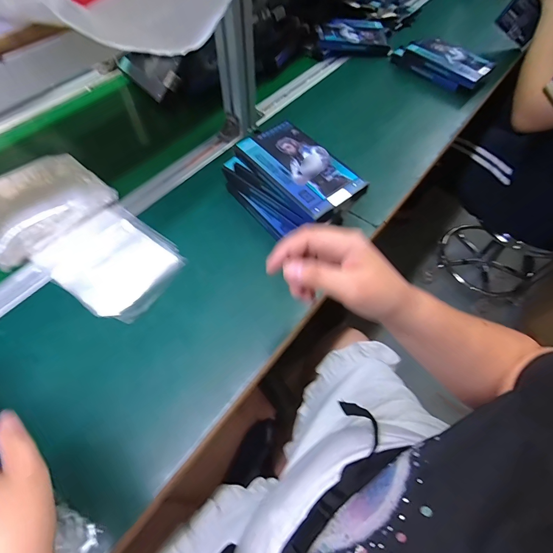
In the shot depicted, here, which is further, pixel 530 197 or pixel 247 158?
pixel 530 197

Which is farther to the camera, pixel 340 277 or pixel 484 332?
pixel 484 332

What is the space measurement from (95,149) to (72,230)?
0.446 meters

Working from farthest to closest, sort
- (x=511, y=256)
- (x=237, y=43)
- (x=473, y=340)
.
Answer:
(x=511, y=256), (x=237, y=43), (x=473, y=340)

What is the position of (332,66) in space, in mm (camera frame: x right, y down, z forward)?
(125, -472, 738)

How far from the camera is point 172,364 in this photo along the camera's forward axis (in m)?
0.394

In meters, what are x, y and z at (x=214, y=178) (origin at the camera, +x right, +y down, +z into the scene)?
(-0.101, -0.160, 0.538)

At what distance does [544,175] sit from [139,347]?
91.8 cm

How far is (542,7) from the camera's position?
2.297 ft

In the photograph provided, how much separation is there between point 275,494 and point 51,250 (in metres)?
0.427

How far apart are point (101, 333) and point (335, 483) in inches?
12.33

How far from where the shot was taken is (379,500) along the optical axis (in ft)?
0.701

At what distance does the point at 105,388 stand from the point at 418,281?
4.027 ft

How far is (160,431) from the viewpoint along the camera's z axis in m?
0.363

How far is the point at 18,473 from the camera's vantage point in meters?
0.219

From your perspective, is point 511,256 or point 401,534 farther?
point 511,256

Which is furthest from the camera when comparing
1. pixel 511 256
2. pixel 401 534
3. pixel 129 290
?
pixel 511 256

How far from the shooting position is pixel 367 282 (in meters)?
0.266

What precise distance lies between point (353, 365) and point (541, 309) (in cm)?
79.8

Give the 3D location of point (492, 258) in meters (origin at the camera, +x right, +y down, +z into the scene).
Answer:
(0.810, -0.069, 1.227)

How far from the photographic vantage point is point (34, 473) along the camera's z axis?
223 millimetres

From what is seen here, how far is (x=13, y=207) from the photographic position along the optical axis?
1.450 feet

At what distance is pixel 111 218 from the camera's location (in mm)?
480
